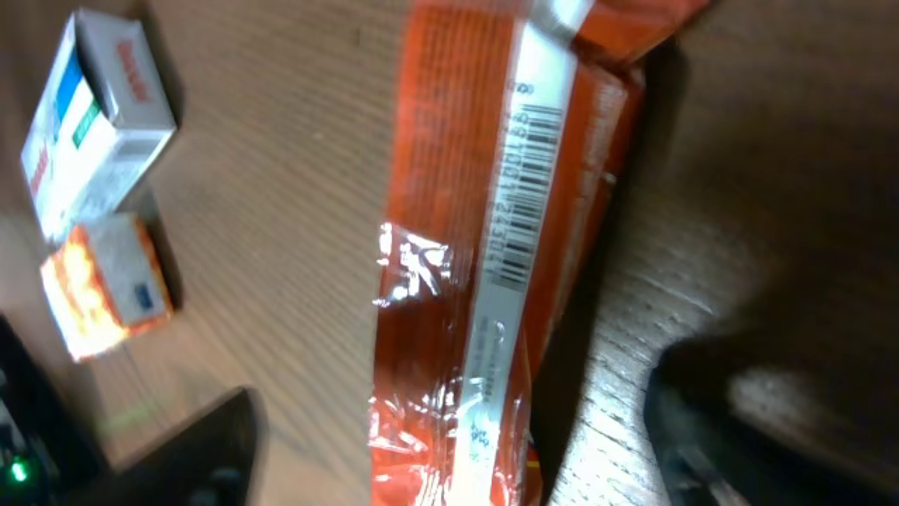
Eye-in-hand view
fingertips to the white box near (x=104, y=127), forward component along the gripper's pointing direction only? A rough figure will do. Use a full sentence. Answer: Projected onto the approach axis, the distance from the fingertips to the white box near (x=104, y=127) comes to 10cm.
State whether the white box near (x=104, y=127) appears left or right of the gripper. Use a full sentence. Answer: With respect to the fingers, the white box near (x=104, y=127) is located on the left.
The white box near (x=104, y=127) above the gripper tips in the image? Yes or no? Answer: Yes.
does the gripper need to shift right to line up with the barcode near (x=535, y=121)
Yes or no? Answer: Yes
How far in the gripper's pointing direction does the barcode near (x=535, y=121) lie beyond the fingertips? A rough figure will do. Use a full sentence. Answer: Depth-wise, along the approach, the barcode near (x=535, y=121) lies in front of the fingers by 1cm.
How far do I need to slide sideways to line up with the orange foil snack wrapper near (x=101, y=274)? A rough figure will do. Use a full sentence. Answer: The horizontal offset in the image from the tool tip to the orange foil snack wrapper near (x=101, y=274) is 15cm left.
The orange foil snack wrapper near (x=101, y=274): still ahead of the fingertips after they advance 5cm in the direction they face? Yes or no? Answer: Yes
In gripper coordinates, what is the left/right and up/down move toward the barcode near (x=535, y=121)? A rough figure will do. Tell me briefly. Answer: It's 2cm right and 6cm up.
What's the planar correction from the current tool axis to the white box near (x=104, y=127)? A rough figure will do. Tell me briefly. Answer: Move 13cm left and 4cm up.
